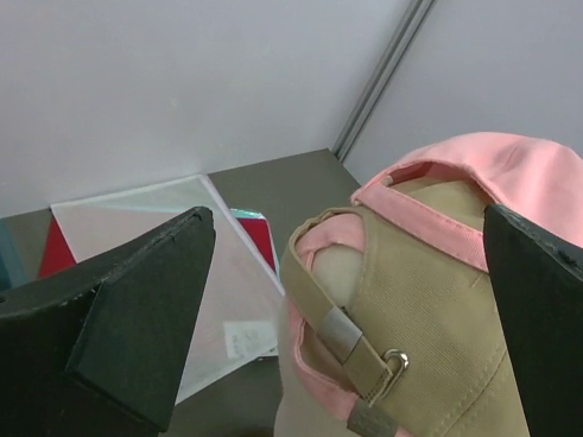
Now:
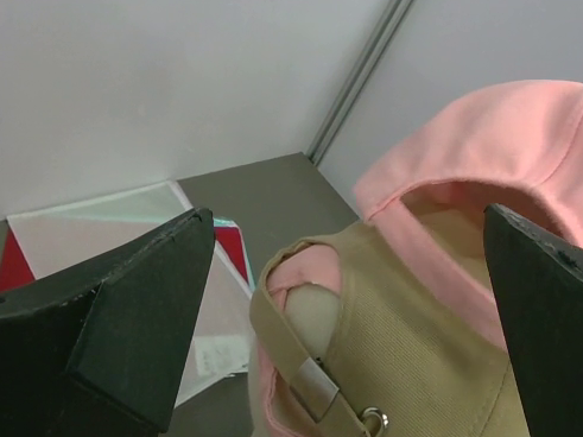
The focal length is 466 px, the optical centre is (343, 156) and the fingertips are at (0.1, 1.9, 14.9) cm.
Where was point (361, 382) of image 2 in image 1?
[383, 327]
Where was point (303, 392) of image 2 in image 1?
[329, 338]
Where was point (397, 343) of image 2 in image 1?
[414, 293]
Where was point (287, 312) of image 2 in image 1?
[315, 270]
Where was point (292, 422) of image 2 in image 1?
[320, 365]
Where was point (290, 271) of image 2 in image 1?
[317, 235]
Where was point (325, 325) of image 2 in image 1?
[350, 279]
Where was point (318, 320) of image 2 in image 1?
[343, 274]
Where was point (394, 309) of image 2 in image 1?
[413, 263]
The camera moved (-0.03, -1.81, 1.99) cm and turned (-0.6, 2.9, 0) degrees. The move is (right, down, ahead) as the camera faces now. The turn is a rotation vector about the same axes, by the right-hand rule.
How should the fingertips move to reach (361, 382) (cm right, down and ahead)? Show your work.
In image 1: (383, 327)
Lens distortion: small
Corrected for the turn = (383, 327) rotated by (0.6, -2.9, 0) degrees = (359, 321)
Shift in y = 321 - 382 = -61 px
Pixels from centre = 321 - 156 = 165 px
Depth = (focal length * move down - pixels from centre * move ahead) / shift = (466 * (-1.81) - 165 * 1.99) / (-61) = (-843.46 - 328.35) / (-61) = -1171.81 / (-61) = 19.2 cm
Right of the camera = (x - centre x) * depth / focal length = (361 - 343) * 19.2 / 466 = 0.7 cm
Down from the camera = (y - centre y) * depth / focal length = (382 - 156) * 19.2 / 466 = 9.3 cm
Offset = (right, down, depth) - fingertips = (0.7, 9.3, 19.2) - (0.1, 1.9, 14.9) = (0.6, 7.4, 4.3) cm
Between the fingers? no
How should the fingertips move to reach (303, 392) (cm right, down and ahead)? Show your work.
In image 1: (329, 338)
Lens distortion: small
Corrected for the turn = (329, 338) rotated by (0.6, -2.9, 0) degrees = (305, 333)
Shift in y = 333 - 392 = -59 px
Pixels from centre = 333 - 156 = 177 px
Depth = (focal length * move down - pixels from centre * move ahead) / shift = (466 * (-1.81) - 177 * 1.99) / (-59) = (-843.46 - 352.23) / (-59) = -1195.69 / (-59) = 20.3 cm
Right of the camera = (x - centre x) * depth / focal length = (303 - 343) * 20.3 / 466 = -1.7 cm
Down from the camera = (y - centre y) * depth / focal length = (392 - 156) * 20.3 / 466 = 10.3 cm
Offset = (right, down, depth) - fingertips = (-1.7, 10.3, 20.3) - (0.1, 1.9, 14.9) = (-1.8, 8.4, 5.4) cm
Between the fingers? no
